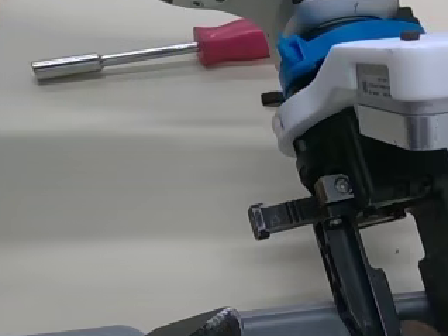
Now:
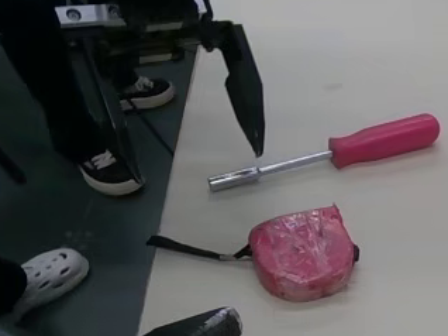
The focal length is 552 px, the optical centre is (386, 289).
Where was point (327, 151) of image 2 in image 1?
[192, 43]
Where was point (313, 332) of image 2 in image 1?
[188, 256]
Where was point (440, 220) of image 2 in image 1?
hidden
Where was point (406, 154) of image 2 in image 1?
hidden
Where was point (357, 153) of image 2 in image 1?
[229, 48]
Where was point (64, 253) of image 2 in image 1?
out of view
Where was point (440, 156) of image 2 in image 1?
hidden
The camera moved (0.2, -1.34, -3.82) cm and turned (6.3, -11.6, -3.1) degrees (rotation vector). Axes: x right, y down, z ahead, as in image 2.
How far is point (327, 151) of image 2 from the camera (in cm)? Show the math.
In image 1: (192, 43)
Lens distortion: small
With the camera's turn undone = (192, 43) rotated by (-6.3, 11.6, 3.1) degrees = (327, 116)
Shift in y = 116 − 151 = -35 px
Pixels from centre = 116 − 289 = -173 px
Depth = (focal length × move down − pixels from centre × move ahead) ÷ shift = (552 × (-1.34) − (-173) × (-3.82)) ÷ (-35) = (-739.68 − 660.86) ÷ (-35) = -1400.54 ÷ (-35) = 40.0 cm
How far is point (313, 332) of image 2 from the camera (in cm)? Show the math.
In image 1: (188, 256)
Lens distortion: small
With the camera's turn undone = (188, 256) rotated by (-6.3, 11.6, 3.1) degrees = (308, 310)
Shift in y = 310 − 332 = -22 px
Pixels from centre = 310 − 289 = 21 px
Depth = (focal length × move down − pixels from centre × move ahead) ÷ shift = (552 × (-1.34) − 21 × (-3.82)) ÷ (-22) = (-739.68 − (-80.22)) ÷ (-22) = -659.46 ÷ (-22) = 30.0 cm
